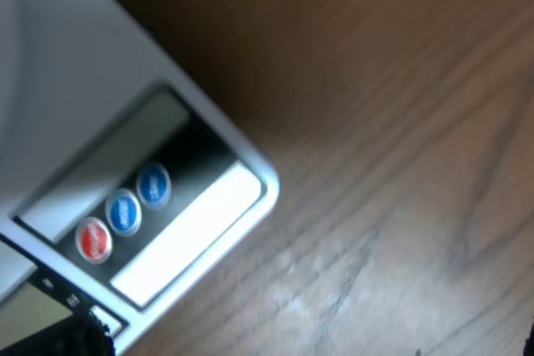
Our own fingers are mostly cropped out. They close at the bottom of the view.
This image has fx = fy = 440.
The white scale @ (11, 109) appears at a camera distance of 0.134 m.
For pointing at the white scale @ (11, 109), the required shift in the wrist image is up.
From the hand's current position, the white scale @ (11, 109) is to the left.
